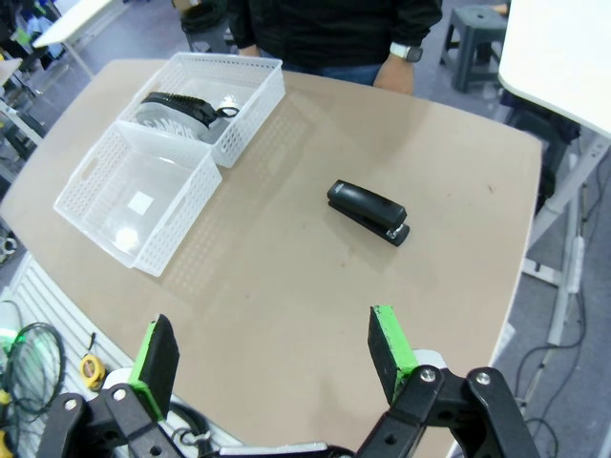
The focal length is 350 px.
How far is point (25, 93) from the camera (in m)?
2.734
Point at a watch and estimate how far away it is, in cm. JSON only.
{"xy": [410, 52], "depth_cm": 57.8}
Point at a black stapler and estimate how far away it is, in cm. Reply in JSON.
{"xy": [372, 210], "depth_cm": 42.5}
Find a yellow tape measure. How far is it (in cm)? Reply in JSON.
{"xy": [92, 367], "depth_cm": 57.7}
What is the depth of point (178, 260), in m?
0.509
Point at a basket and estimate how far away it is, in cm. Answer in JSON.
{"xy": [140, 186], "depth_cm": 59.2}
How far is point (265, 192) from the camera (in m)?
0.530
